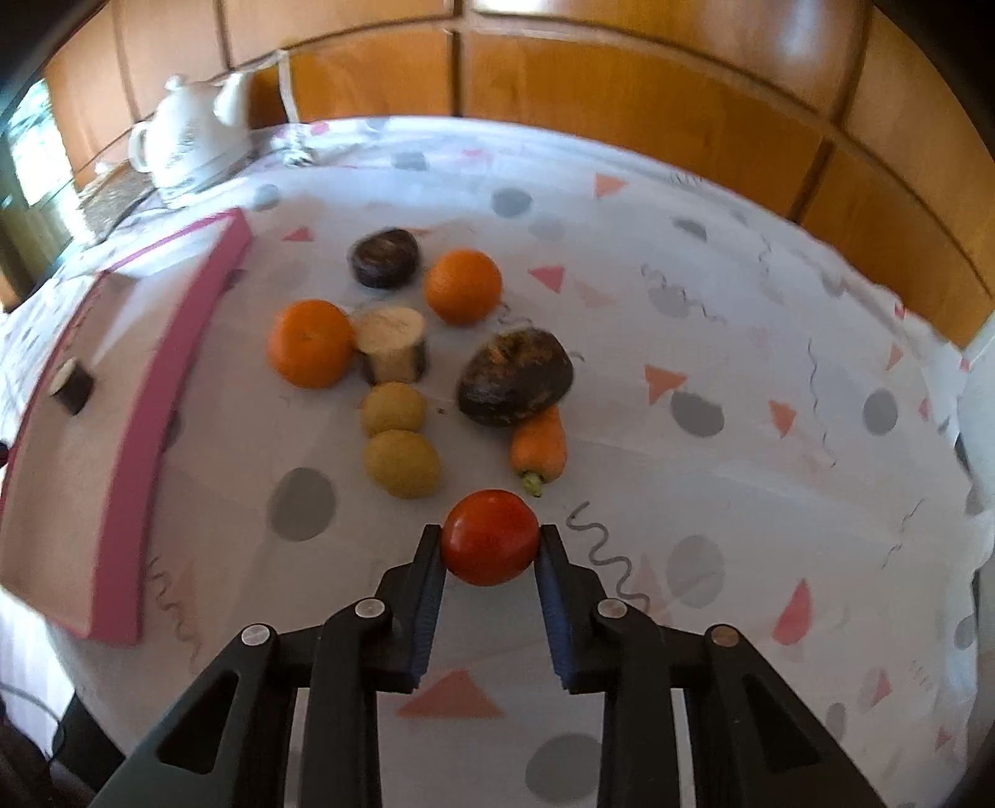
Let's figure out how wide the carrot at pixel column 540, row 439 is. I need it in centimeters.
2.3 centimeters or so.
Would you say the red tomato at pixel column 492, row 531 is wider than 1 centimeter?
Yep
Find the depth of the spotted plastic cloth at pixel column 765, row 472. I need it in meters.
Looks like 0.156 meters.
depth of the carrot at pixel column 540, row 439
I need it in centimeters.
Roughly 14.3 centimeters.
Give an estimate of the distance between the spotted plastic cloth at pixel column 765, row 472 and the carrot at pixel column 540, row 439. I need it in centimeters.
About 12.2 centimeters.
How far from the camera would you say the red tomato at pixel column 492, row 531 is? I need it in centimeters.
That's 10.6 centimeters.
